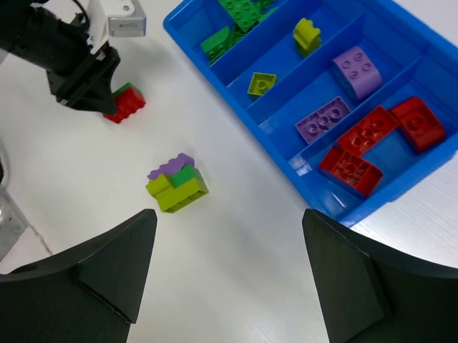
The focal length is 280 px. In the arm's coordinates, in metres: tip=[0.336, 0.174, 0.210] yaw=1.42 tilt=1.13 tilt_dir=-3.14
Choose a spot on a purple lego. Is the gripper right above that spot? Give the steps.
Purple lego: pixel (358, 75)
Spot straight below the gripper: (283, 233)
Offset right in the picture ≈ 0.100 m
Offset up in the picture ≈ 0.173 m
Picture right, in the arm's axes = (cos(yaw), sin(yaw)) = (cos(1.42), sin(1.42)) = (0.150, 0.989)
Picture up, in the arm's axes = (-sin(yaw), cos(yaw)) = (-0.989, 0.150)
Move = offset right · picture right + offset up · picture up = 0.100 · (0.150, 0.989) + 0.173 · (-0.989, 0.150) = (-0.156, 0.125) m
New position = tip + move = (0.336, 0.174) + (-0.156, 0.125) = (0.180, 0.299) m
Distance to move = √((-0.156)² + 0.125²) = 0.200 m
Lined up (within 0.02 m)? 0.200 ≥ 0.02, so no
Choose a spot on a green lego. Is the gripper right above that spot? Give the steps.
Green lego: pixel (305, 35)
Spot straight below the gripper: (283, 233)
Offset right in the picture ≈ 0.046 m
Offset up in the picture ≈ 0.236 m
Picture right, in the arm's axes = (cos(yaw), sin(yaw)) = (cos(1.42), sin(1.42)) = (0.150, 0.989)
Picture up, in the arm's axes = (-sin(yaw), cos(yaw)) = (-0.989, 0.150)
Move = offset right · picture right + offset up · picture up = 0.046 · (0.150, 0.989) + 0.236 · (-0.989, 0.150) = (-0.227, 0.081) m
New position = tip + move = (0.336, 0.174) + (-0.227, 0.081) = (0.109, 0.255) m
Distance to move = √((-0.227)² + 0.081²) = 0.241 m
Lined up (within 0.02 m)? 0.241 ≥ 0.02, so no
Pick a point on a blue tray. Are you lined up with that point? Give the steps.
Blue tray: pixel (416, 61)
Spot straight below the gripper: (283, 233)
Offset right in the picture ≈ 0.154 m
Offset up in the picture ≈ 0.171 m
Picture right, in the arm's axes = (cos(yaw), sin(yaw)) = (cos(1.42), sin(1.42)) = (0.150, 0.989)
Picture up, in the arm's axes = (-sin(yaw), cos(yaw)) = (-0.989, 0.150)
Move = offset right · picture right + offset up · picture up = 0.154 · (0.150, 0.989) + 0.171 · (-0.989, 0.150) = (-0.146, 0.178) m
New position = tip + move = (0.336, 0.174) + (-0.146, 0.178) = (0.190, 0.352) m
Distance to move = √((-0.146)² + 0.178²) = 0.230 m
Lined up (within 0.02 m)? 0.230 ≥ 0.02, so no
